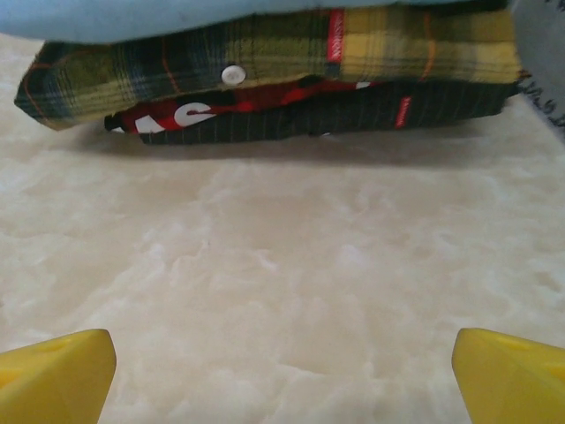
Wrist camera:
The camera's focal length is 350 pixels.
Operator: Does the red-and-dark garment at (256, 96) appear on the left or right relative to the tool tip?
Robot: Left
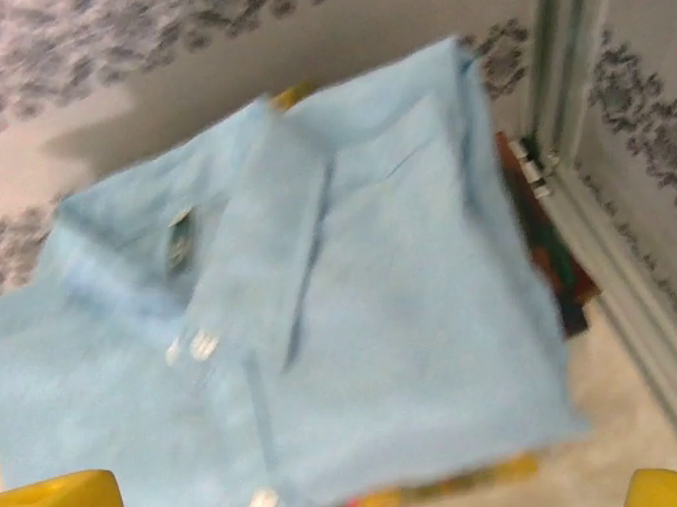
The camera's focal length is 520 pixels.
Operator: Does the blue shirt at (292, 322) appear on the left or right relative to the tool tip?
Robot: Left
